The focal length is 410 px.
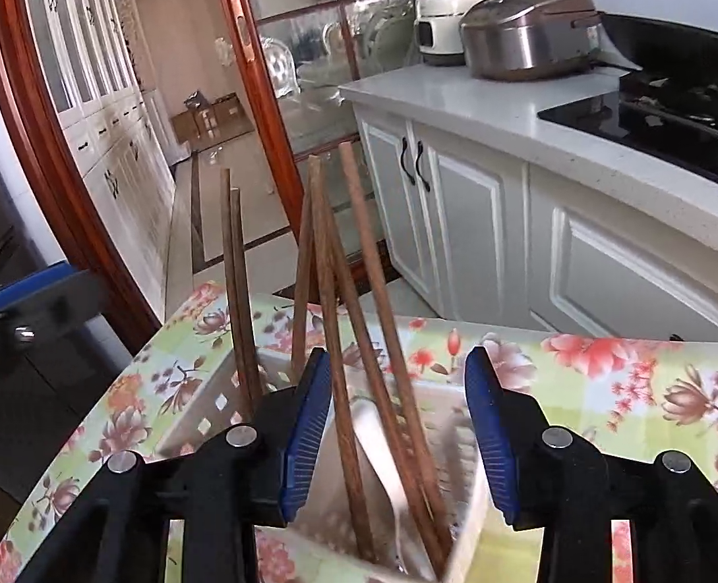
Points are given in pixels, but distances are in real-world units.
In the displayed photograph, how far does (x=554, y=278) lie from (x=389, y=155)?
2.043 feet

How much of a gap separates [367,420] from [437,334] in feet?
0.711

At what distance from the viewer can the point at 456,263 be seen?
3.299 ft

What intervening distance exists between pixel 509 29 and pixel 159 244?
7.324 feet

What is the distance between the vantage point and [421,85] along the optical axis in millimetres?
902

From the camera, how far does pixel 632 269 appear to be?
0.453 m

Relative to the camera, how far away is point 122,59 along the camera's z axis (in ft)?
7.875

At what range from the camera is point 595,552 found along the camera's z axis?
0.156 feet

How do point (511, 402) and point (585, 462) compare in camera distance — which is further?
point (511, 402)

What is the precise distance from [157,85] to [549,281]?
5.669 meters

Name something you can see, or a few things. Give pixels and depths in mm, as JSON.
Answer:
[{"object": "white spoon", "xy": [388, 459], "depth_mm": 189}]

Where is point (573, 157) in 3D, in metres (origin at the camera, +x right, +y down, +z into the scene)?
(0.268, -0.167, 0.439)

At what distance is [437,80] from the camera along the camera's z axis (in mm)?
918

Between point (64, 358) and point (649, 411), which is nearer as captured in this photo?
point (649, 411)

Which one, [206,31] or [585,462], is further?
[206,31]

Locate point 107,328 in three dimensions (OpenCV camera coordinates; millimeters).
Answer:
(-918, 148, 1274)

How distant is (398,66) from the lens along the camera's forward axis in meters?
1.357

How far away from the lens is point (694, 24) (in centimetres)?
51.5
